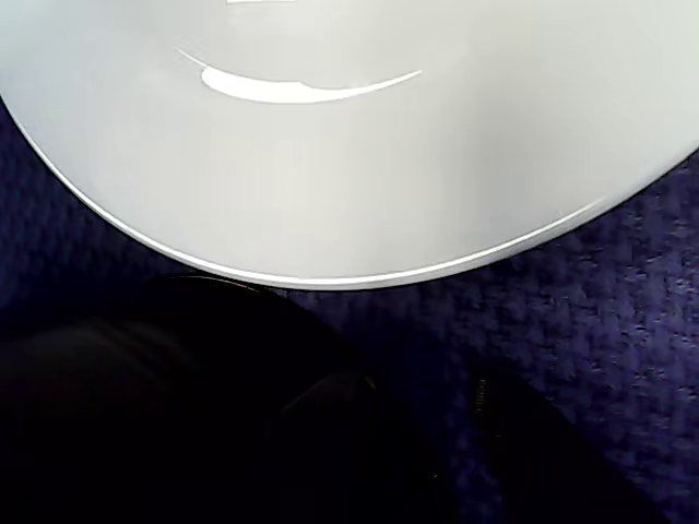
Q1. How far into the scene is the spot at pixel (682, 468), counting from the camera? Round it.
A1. 5 inches

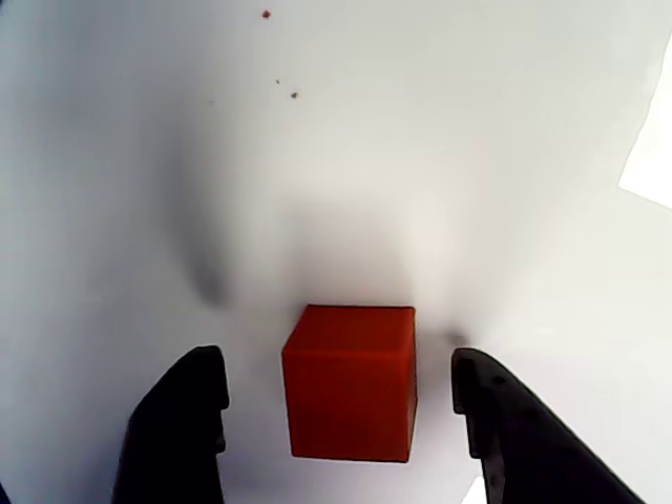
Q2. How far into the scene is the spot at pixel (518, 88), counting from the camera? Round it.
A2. 4 inches

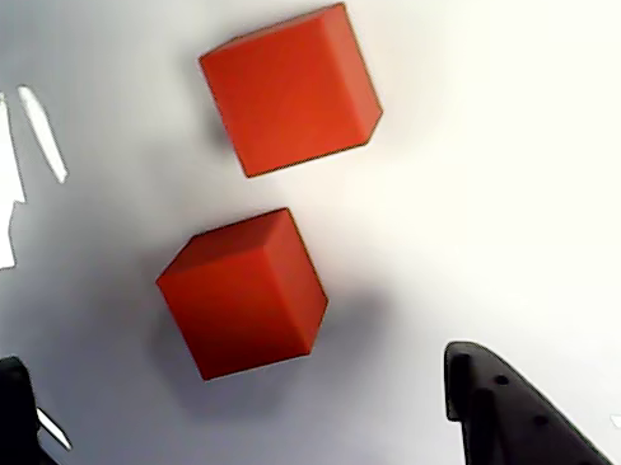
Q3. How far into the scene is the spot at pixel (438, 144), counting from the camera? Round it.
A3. 5 inches

